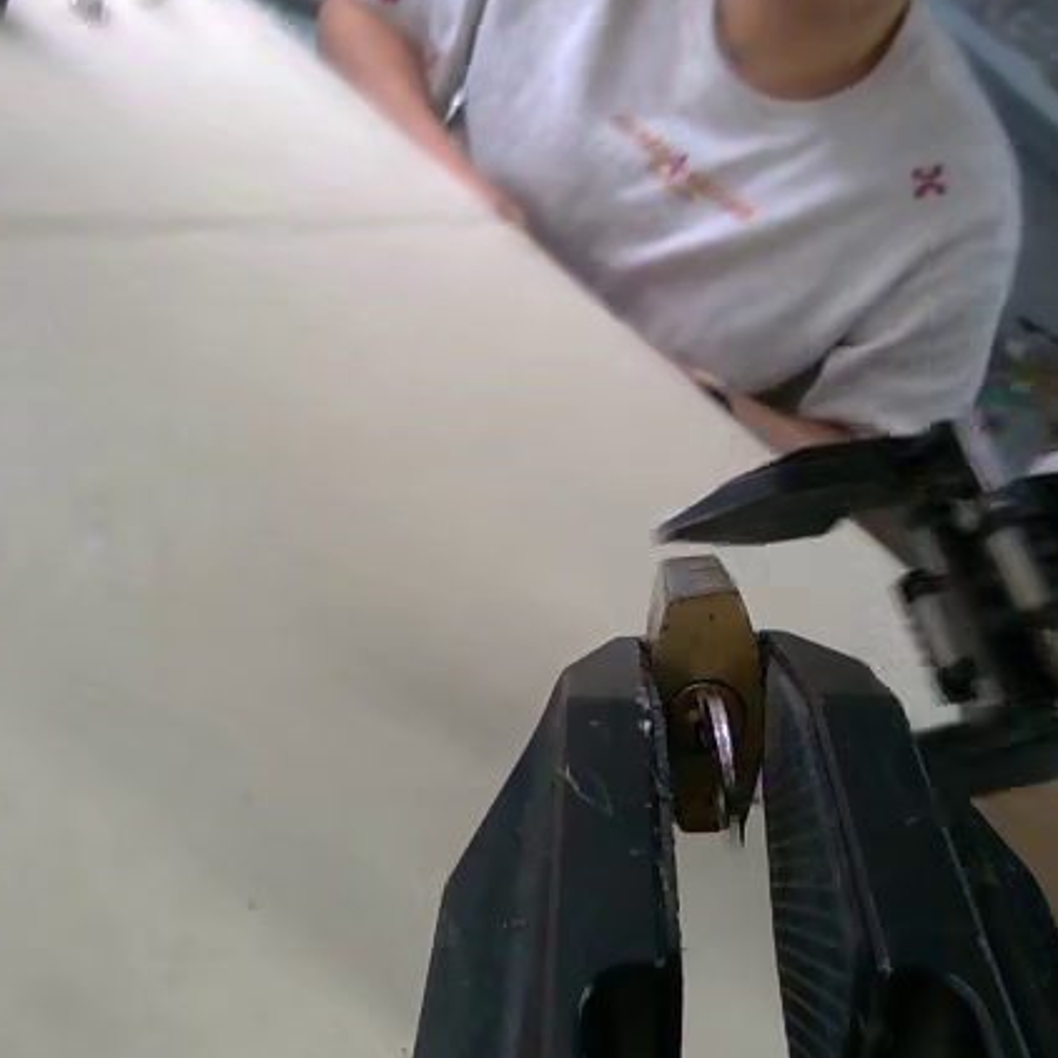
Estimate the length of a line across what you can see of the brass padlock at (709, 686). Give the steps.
Physical size: about 2.8 cm
Edges: (687, 559), (734, 825)
Apparent size = sqrt((734 - 687)^2 + (825 - 559)^2) = 270 px
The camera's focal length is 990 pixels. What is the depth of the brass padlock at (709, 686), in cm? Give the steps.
Depth = focal length * physical size / apparent size = 990 * 2.8 / 270 = 10.3 cm
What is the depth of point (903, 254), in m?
0.69
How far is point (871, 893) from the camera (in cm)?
6.2
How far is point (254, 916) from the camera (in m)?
0.16
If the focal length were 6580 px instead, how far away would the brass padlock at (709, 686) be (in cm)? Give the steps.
Depth = focal length * physical size / apparent size = 6580 * 2.8 / 270 = 68.2 cm
